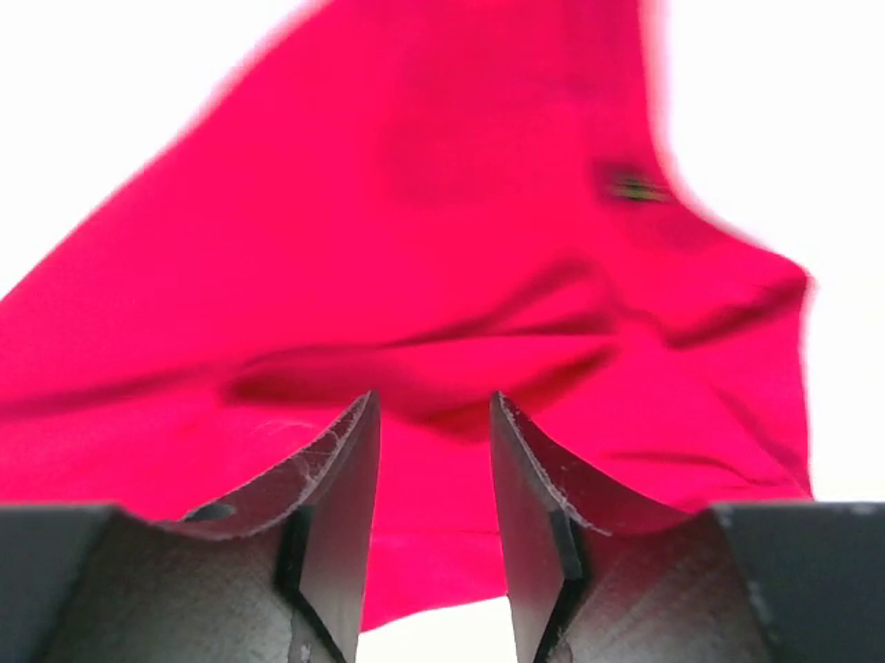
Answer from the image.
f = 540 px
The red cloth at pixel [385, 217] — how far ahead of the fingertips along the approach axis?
7.7 cm
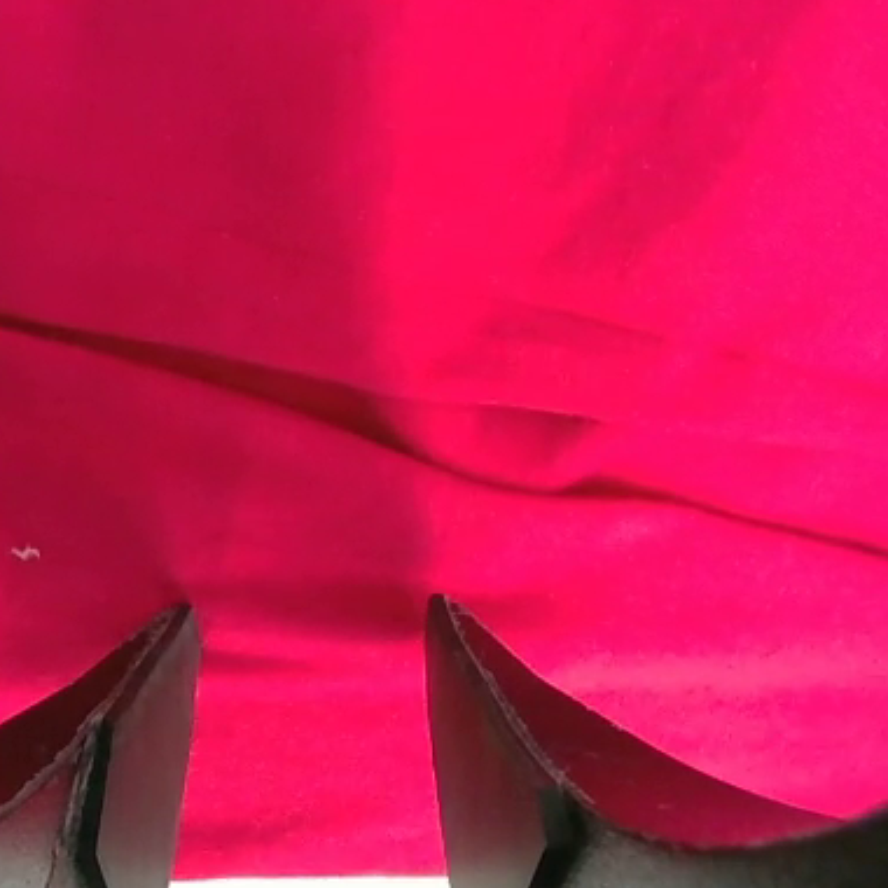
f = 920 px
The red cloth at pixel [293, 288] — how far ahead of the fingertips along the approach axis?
2.2 cm
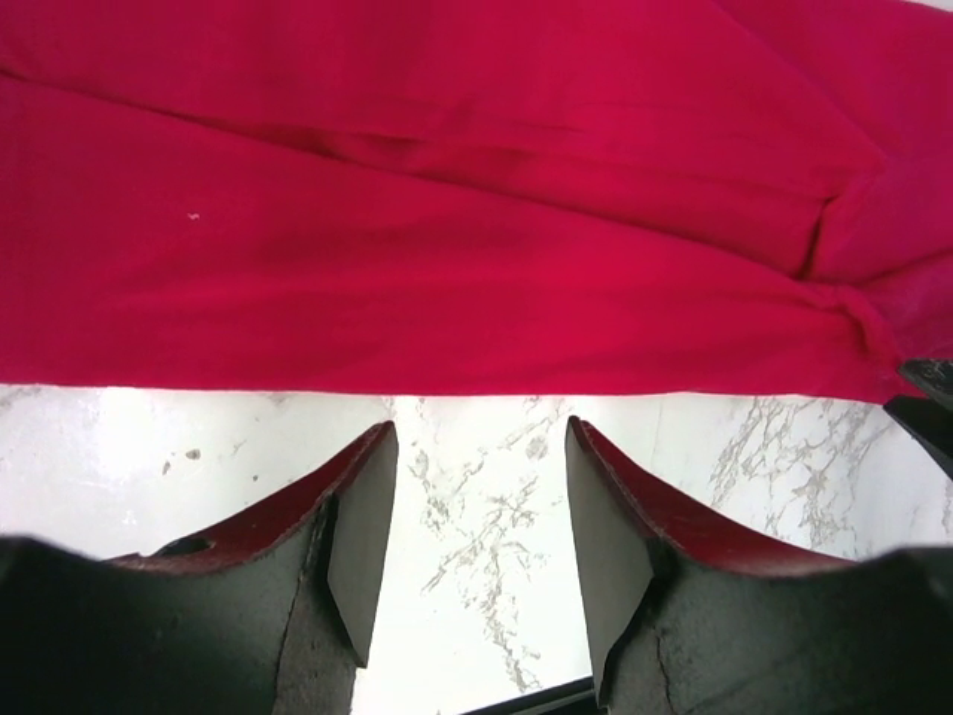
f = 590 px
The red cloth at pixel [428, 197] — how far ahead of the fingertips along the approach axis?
13.0 cm
